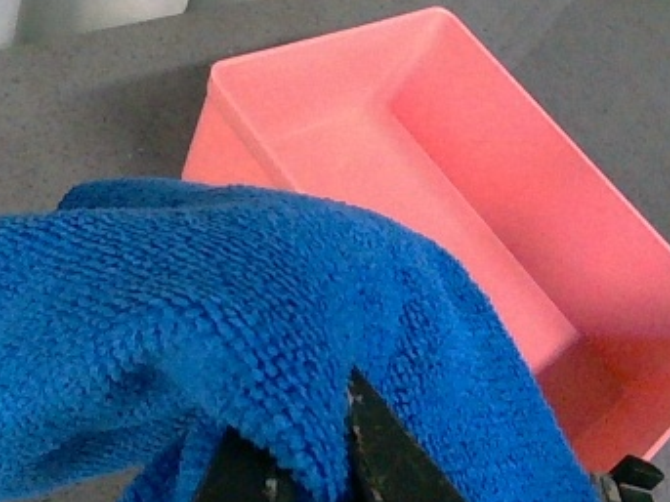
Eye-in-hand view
- Which is more close to camera, pixel (131, 399) or pixel (376, 122)?
= pixel (131, 399)
- Judge whether pixel (379, 479) lies more than 30mm away from the camera.
= Yes
- What's the distance to pixel (149, 350) from the camera position (mm)? Leave out the unit.
= 87
- Judging from the image, how far is pixel (379, 479) from pixel (149, 350) (mm)? Leave out the unit.
= 29
- Distance of pixel (182, 309) from the lens (mm)? Leave out the unit.
= 87
- From this vantage point, how far off is pixel (395, 338) (mm)? Leave out the unit.
= 116
- Give me the range from the camera to pixel (643, 293). (Unit: mm) Leave out the unit.
= 573
